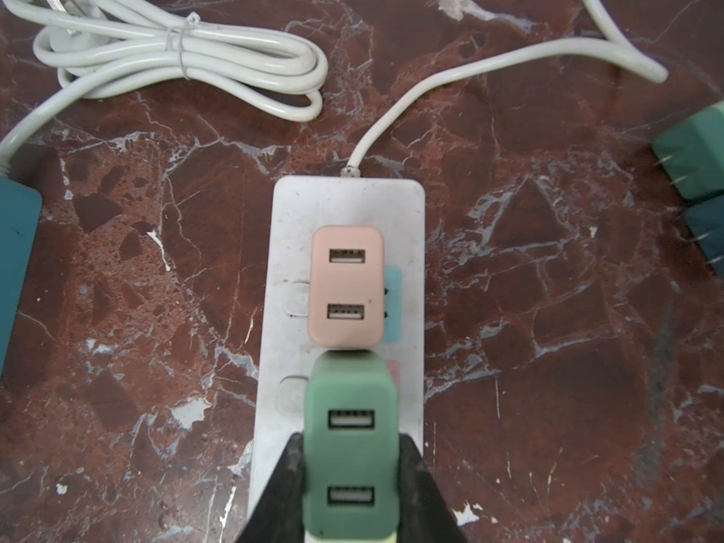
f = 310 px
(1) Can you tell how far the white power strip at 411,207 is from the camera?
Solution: 15.4 cm.
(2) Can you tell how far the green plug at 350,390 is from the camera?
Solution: 8.3 cm.
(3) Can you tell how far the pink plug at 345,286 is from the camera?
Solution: 10.4 cm.
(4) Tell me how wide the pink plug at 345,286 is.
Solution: 2.5 cm.
